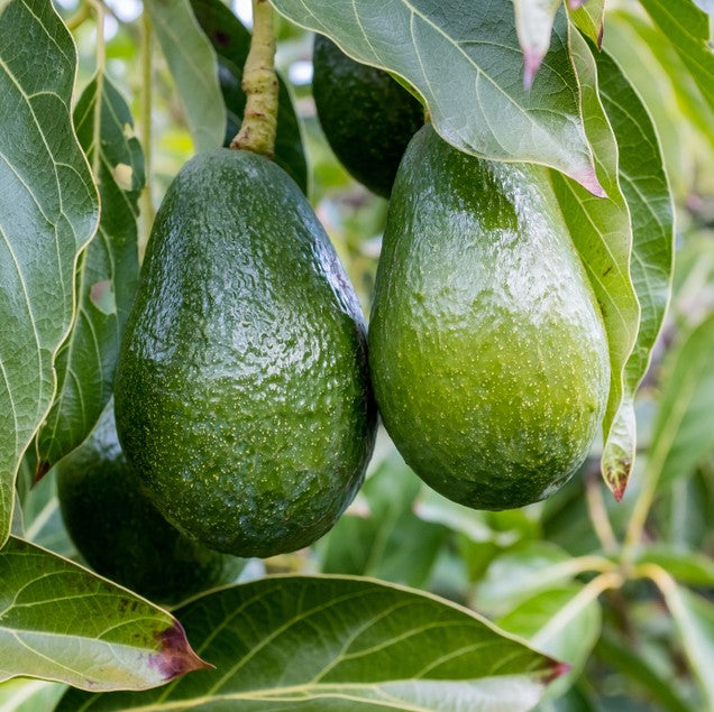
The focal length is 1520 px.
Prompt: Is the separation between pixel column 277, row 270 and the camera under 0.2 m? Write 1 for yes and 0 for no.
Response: 0

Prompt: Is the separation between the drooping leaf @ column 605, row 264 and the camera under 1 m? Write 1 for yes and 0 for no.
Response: 1

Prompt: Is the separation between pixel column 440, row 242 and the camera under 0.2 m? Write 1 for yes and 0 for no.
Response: 0

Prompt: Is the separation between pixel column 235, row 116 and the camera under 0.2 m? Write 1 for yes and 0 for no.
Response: 0

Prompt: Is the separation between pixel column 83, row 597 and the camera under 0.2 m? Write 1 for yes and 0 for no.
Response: 0

